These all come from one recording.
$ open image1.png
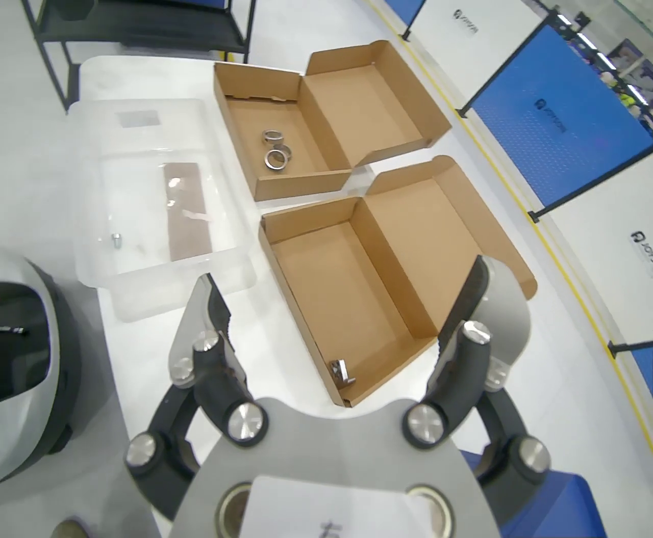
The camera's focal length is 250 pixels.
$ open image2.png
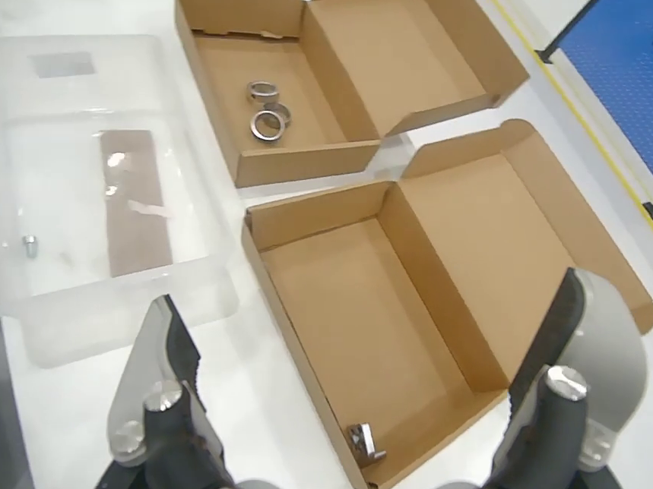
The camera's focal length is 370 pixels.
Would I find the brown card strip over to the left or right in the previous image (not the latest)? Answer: left
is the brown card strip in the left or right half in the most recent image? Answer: left
